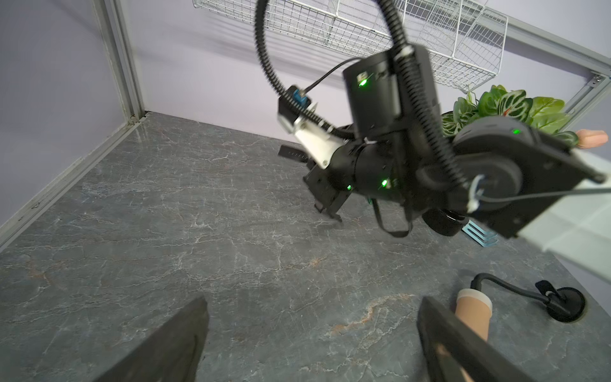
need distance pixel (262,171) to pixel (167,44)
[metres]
0.336m

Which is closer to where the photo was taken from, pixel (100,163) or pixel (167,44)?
pixel (100,163)

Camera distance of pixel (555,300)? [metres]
0.417m

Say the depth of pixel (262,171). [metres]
0.506m

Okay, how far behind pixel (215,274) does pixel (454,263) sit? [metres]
0.143m

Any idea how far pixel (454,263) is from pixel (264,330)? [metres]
0.412m

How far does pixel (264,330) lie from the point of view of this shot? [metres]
0.285m

